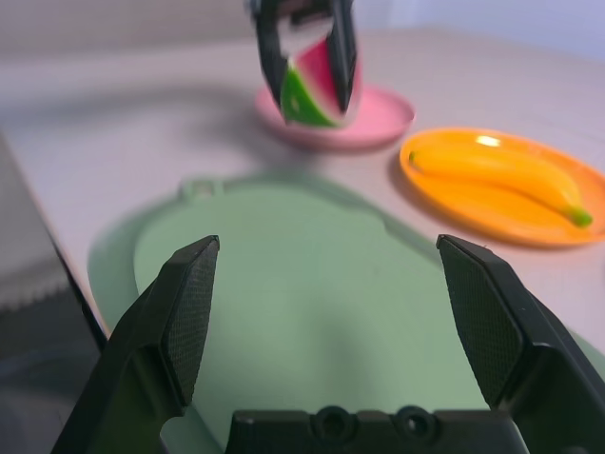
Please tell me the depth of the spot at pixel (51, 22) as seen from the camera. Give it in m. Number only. 0.721
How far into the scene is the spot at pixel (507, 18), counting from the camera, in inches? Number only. 34.7
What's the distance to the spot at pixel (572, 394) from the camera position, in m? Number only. 0.071
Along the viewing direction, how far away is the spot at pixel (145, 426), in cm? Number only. 7.9
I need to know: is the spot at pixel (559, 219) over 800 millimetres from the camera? No.
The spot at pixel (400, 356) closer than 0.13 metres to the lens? No.
